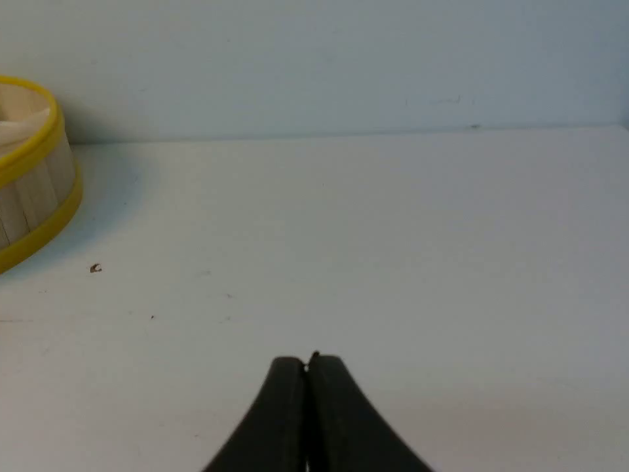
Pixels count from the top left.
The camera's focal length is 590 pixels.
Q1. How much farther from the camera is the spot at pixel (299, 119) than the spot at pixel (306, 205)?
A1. ~3.8 in.

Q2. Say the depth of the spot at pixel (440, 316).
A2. ~14.3 in.

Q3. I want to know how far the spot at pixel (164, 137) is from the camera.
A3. ~22.9 in.

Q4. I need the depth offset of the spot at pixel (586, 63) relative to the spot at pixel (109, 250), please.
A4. ~4.6 in.

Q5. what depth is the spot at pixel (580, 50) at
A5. ~21.2 in.

